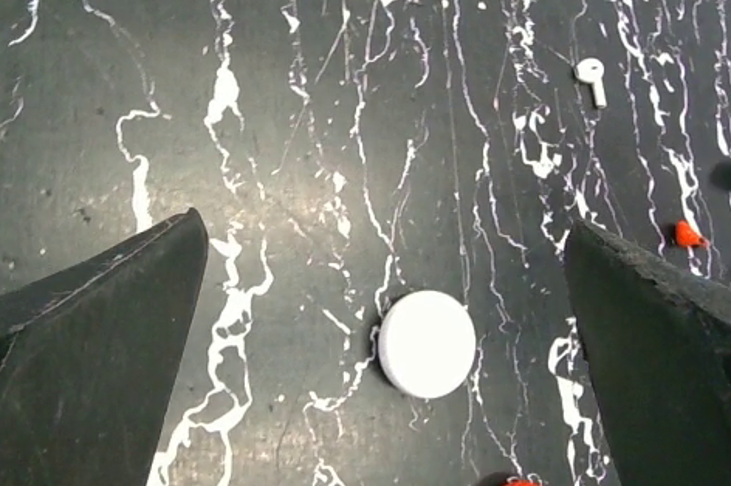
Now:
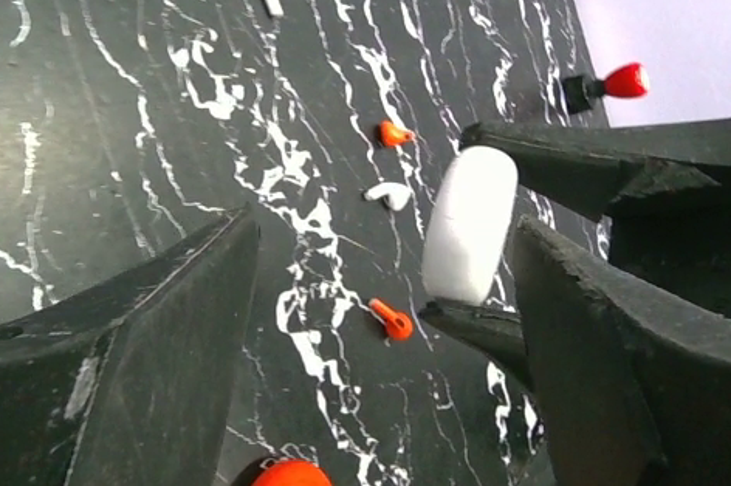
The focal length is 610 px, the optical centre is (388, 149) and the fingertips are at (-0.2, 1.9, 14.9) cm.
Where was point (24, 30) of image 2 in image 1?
[424, 78]
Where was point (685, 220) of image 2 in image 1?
out of view
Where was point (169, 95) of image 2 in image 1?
[506, 147]
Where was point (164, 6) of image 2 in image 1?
[517, 82]
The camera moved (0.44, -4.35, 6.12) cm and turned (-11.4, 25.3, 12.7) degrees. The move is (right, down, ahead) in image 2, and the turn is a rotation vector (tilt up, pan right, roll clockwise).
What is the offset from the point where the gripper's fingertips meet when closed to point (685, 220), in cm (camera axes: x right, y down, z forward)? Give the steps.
Match in image 1: out of view, so can't triangulate
Depth by eye: about 20.5 cm
Right of the camera = (x - centre x) * depth / focal length = (685 - 388) * 20.5 / 610 = 10.0 cm
Down from the camera = (y - centre y) * depth / focal length = (220 - 149) * 20.5 / 610 = 2.4 cm
Offset = (right, down, depth) - fingertips = (10.0, 2.4, 20.5) - (-0.2, 1.9, 14.9) = (10.2, 0.5, 5.6) cm
Between the fingers? no
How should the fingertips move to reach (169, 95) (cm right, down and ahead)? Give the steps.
Match in image 1: (506, 147)
Lens distortion: small
Without the rotation = (506, 147) rotated by (11.4, -25.3, -12.7) degrees = (215, 26)
Disparity in y = 26 - 95 = -69 px
Pixels from centre = 26 - 149 = -123 px
Depth = (focal length * move down - pixels from centre * move ahead) / disparity = (610 * (-4.35) - (-123) * 6.12) / (-69) = (-2653.5 - (-752.76)) / (-69) = -1900.74 / (-69) = 27.5 cm
Right of the camera = (x - centre x) * depth / focal length = (169 - 388) * 27.5 / 610 = -9.9 cm
Down from the camera = (y - centre y) * depth / focal length = (95 - 149) * 27.5 / 610 = -2.4 cm
Offset = (right, down, depth) - fingertips = (-9.9, -2.4, 27.5) - (-0.2, 1.9, 14.9) = (-9.7, -4.3, 12.6) cm
Between the fingers? no
